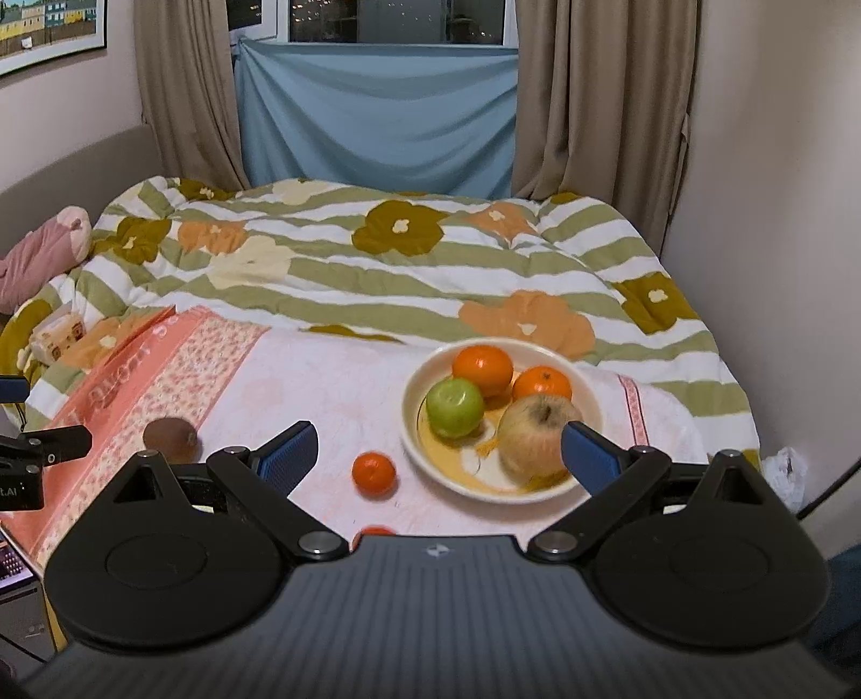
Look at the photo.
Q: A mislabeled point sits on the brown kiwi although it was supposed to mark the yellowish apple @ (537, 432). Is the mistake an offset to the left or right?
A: left
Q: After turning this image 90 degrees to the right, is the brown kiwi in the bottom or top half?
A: top
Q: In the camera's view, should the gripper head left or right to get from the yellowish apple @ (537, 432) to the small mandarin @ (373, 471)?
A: left
